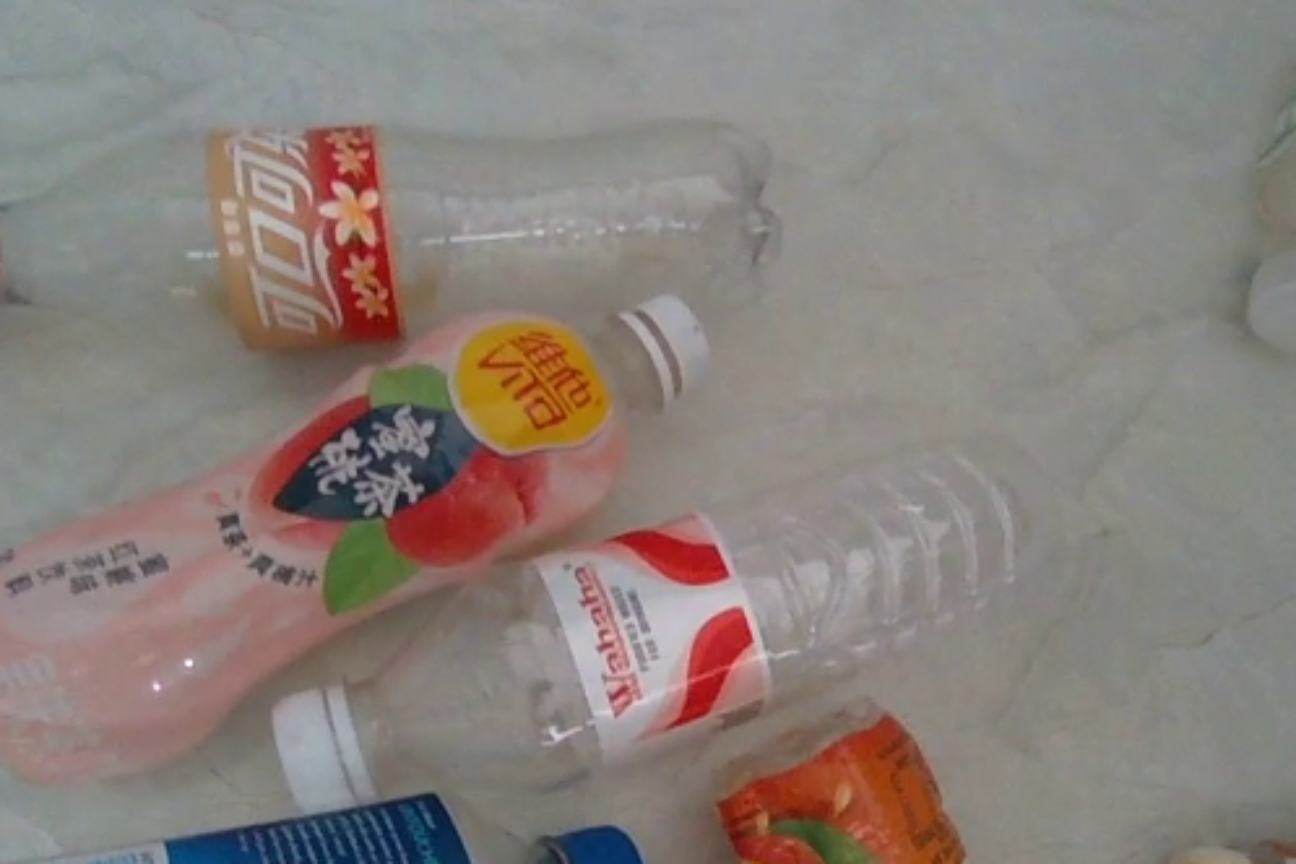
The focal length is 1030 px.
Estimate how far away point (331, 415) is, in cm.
25.8
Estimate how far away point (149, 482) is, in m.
0.300
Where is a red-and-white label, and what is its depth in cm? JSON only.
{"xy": [651, 599], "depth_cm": 26.2}
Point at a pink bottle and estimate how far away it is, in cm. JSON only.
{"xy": [102, 644], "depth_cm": 22.9}
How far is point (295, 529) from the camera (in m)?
0.248
